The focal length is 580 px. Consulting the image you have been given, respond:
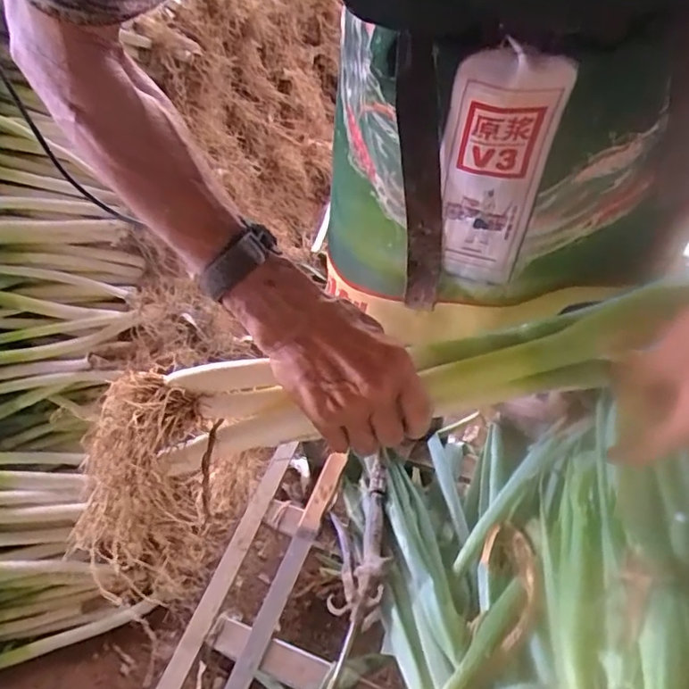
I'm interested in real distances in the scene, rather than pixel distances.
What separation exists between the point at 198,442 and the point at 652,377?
347 mm

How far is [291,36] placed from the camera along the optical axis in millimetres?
1362

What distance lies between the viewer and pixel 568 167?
42.3cm

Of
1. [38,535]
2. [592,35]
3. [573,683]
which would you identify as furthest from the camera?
[38,535]

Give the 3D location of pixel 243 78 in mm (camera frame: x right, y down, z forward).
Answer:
(-221, -582, 1265)

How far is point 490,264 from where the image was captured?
1.670 feet

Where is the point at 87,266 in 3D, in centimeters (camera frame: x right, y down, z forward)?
(-48.0, -14.6, 108.0)

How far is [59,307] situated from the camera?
1.043 m

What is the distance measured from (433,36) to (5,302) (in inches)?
36.65

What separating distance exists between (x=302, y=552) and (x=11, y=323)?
2.242ft

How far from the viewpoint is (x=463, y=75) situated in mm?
395

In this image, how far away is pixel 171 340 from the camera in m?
1.085

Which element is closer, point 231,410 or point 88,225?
point 231,410

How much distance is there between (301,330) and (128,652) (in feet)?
2.767

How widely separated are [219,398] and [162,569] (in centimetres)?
70.3

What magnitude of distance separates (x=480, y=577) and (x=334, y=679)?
21.5cm

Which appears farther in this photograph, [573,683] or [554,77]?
[573,683]

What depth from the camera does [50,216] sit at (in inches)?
43.76

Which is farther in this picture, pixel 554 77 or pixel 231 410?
pixel 231 410

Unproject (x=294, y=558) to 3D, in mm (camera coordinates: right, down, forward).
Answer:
(-69, 293, 795)

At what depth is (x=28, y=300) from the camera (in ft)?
3.396

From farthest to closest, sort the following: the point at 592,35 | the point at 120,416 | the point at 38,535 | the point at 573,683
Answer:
the point at 38,535 → the point at 573,683 → the point at 120,416 → the point at 592,35

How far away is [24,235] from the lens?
3.530 ft
